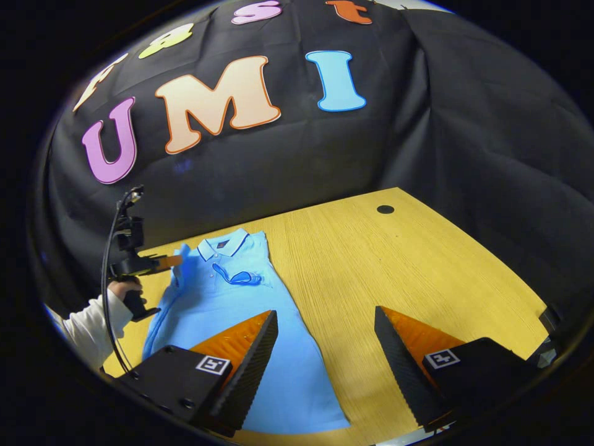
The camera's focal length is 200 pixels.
**Please tell me the depth of the spot at pixel (x=193, y=149) as seen from the camera.
A: 930 mm
B: 494 mm**
B

**What's the depth to the spot at pixel (x=400, y=182)?
A: 707 mm
B: 1368 mm**
A

**how far past the spot at pixel (x=419, y=286) is the spot at pixel (x=204, y=272), depth-wise
A: 160 mm
B: 316 mm**
A

**Using depth, how far is the spot at pixel (x=193, y=149) from the spot at pixel (x=210, y=199)?
A: 191 mm
B: 381 mm**
A

**Could you estimate how far the spot at pixel (x=245, y=301) is from the camera?
A: 355 mm
B: 155 mm
C: 234 mm
D: 537 mm**
A

